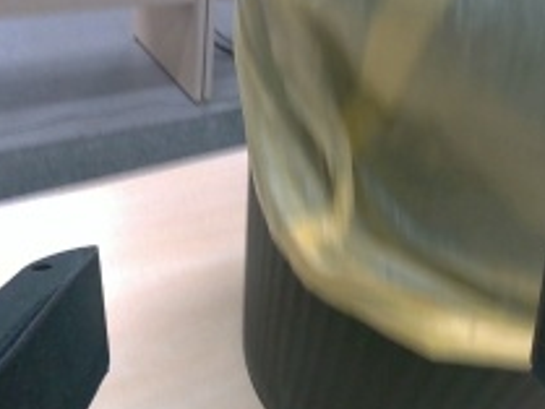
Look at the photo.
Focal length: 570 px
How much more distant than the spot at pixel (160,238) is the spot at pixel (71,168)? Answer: 110 cm
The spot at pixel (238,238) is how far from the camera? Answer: 42 cm
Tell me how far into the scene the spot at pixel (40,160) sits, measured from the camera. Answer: 152 cm
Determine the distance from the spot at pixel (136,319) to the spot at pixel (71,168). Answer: 125 cm
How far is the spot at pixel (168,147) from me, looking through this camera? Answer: 164 cm
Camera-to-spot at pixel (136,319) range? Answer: 35 cm
